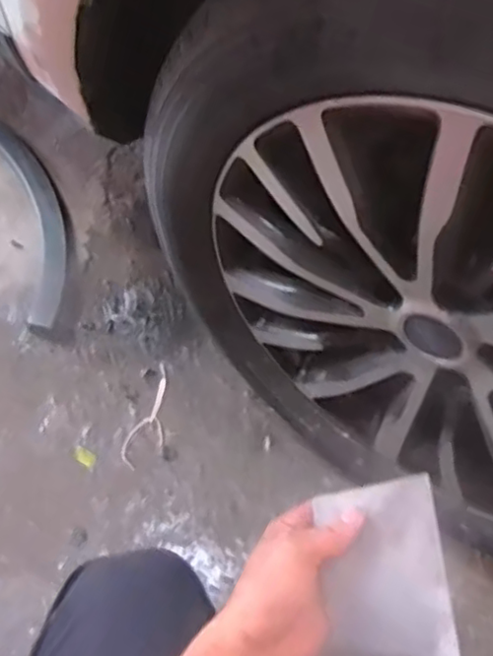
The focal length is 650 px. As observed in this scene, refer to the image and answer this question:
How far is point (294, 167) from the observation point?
55.2 centimetres

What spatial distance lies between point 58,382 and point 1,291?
19.0cm

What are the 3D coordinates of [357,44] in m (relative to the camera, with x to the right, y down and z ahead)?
(0.071, -0.185, 0.421)

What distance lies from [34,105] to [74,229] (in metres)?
0.297

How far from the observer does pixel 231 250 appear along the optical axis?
710 millimetres

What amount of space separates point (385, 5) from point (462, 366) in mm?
333

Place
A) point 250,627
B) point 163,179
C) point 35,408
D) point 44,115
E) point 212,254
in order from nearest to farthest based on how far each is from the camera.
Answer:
point 250,627
point 163,179
point 212,254
point 35,408
point 44,115

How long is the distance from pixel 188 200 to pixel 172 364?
13.34 inches

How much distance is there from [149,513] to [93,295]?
0.340 metres

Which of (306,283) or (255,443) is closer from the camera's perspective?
(306,283)

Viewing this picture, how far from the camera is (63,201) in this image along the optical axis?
1.060 meters

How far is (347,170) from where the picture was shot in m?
0.523

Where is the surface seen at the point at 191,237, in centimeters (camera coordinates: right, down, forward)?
(-6.3, -10.2, 71.7)

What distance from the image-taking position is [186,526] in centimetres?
82.9

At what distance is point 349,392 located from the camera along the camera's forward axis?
75.2cm

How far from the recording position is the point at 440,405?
2.277 feet

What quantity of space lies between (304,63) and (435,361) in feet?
1.024

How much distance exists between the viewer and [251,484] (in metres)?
0.873

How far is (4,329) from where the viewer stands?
3.085ft

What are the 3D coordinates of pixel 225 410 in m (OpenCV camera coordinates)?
(-0.033, 0.111, 0.916)

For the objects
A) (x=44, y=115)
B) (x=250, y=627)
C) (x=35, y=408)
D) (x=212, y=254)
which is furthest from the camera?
(x=44, y=115)

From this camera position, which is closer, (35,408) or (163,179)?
(163,179)

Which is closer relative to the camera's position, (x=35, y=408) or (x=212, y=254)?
(x=212, y=254)
